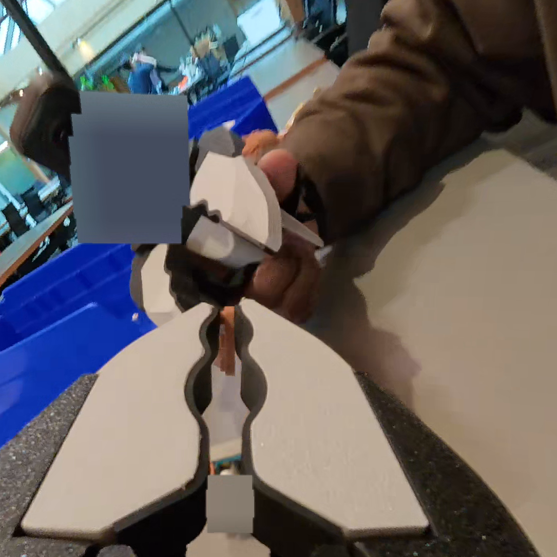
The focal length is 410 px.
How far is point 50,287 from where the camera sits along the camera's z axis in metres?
0.479

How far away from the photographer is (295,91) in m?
1.437

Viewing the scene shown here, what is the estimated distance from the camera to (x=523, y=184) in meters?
0.332

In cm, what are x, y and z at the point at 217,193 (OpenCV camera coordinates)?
(-2.8, -3.4, 18.0)

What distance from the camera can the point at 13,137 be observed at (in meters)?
0.211

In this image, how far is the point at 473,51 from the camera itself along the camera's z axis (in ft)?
1.148

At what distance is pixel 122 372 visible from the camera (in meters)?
0.090

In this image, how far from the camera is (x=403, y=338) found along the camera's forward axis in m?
0.258

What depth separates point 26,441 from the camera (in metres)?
0.069

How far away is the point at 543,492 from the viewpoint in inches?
6.28

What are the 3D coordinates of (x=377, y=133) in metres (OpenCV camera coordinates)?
(0.072, -0.108, 0.357)

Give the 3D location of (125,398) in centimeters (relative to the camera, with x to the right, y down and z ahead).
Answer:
(-3.3, 2.6, 8.2)
